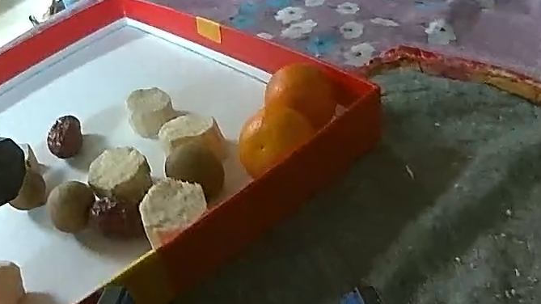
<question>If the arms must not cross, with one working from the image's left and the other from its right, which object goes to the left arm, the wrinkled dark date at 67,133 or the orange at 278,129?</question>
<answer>the wrinkled dark date</answer>
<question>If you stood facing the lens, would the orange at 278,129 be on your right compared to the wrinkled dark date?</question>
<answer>no</answer>
